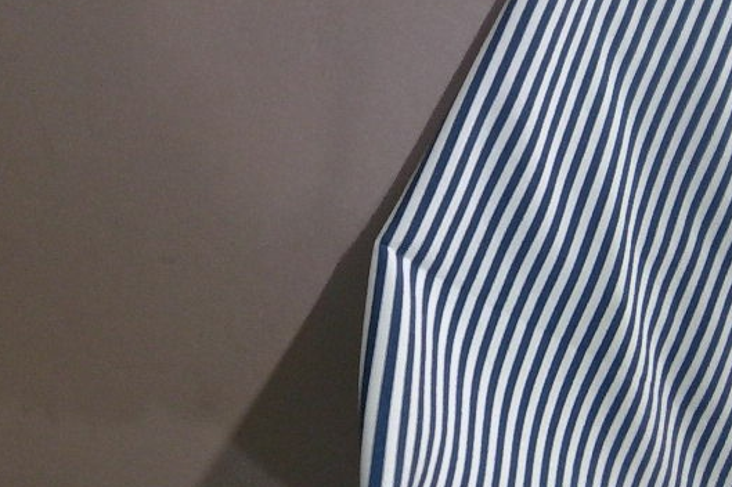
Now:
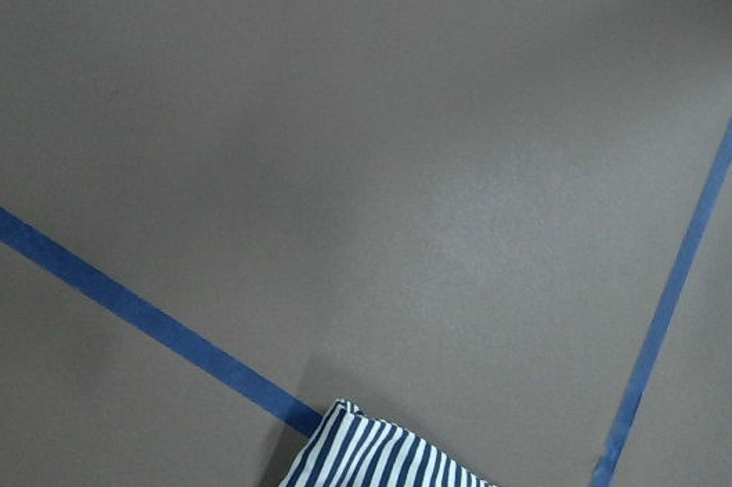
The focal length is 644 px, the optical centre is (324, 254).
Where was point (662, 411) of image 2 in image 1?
out of view
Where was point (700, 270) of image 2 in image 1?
out of view
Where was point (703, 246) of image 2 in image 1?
out of view
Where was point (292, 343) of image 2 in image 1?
out of view
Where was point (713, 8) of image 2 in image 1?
out of view
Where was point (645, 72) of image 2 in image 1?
out of view
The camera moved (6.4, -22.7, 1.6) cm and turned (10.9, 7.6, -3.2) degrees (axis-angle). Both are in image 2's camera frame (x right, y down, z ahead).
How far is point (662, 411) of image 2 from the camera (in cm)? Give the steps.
In image 1: out of view, so can't triangulate
Depth by eye ≈ 30.2 cm
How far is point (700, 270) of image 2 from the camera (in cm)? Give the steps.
In image 1: out of view, so can't triangulate
Depth by eye ≈ 32.7 cm
